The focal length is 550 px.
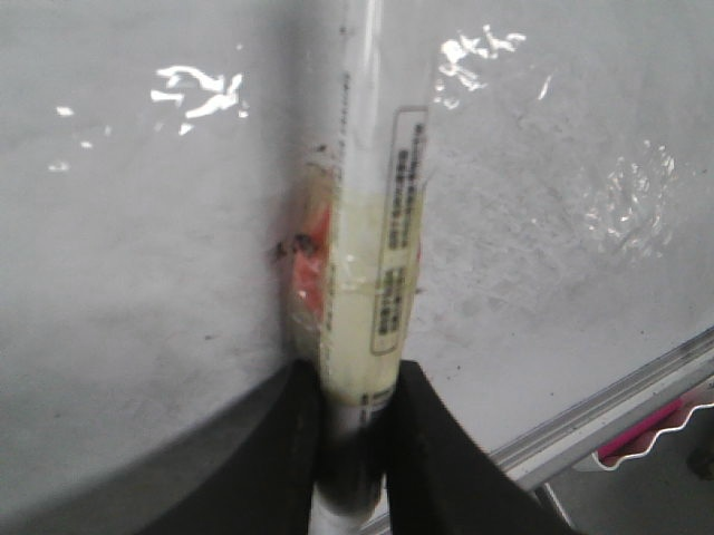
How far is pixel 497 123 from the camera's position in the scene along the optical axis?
128mm

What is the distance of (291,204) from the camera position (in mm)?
106

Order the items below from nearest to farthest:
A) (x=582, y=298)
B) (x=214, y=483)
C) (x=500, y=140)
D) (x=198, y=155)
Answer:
(x=214, y=483) → (x=198, y=155) → (x=500, y=140) → (x=582, y=298)

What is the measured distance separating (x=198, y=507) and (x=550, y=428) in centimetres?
14.1

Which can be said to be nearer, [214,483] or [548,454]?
[214,483]

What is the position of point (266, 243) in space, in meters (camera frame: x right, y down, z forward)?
(-0.018, 0.000, 0.106)

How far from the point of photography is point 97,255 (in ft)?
0.299

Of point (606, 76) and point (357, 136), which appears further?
point (606, 76)

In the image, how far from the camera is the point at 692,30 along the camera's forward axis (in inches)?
6.17

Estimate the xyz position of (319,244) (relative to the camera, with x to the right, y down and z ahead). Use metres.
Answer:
(-0.007, 0.000, 0.101)

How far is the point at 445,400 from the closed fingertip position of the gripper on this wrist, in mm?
40

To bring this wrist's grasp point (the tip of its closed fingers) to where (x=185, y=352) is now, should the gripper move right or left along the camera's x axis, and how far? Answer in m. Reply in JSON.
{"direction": "left", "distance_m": 0.032}

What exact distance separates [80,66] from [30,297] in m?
0.037

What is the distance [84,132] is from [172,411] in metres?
0.054

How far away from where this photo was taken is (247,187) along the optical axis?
0.101 metres

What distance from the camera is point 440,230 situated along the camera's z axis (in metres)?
0.129

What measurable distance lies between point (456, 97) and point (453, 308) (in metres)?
0.052

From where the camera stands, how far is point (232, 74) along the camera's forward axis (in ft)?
0.308

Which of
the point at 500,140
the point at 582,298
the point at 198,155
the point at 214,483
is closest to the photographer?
the point at 214,483

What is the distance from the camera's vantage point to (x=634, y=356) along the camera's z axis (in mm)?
193

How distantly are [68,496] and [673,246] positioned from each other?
18.4cm

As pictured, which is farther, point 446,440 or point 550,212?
point 550,212

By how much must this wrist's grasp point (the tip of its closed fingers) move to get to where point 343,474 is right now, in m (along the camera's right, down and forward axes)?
(-0.002, 0.009, -0.015)

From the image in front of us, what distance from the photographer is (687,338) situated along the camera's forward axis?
0.211 metres

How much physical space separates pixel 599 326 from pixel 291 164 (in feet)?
0.399

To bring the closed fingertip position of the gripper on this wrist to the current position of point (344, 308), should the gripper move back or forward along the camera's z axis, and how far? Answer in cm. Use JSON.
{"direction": "back", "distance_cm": 2.6}

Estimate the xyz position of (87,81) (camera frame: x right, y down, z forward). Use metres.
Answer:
(-0.040, -0.024, 0.083)
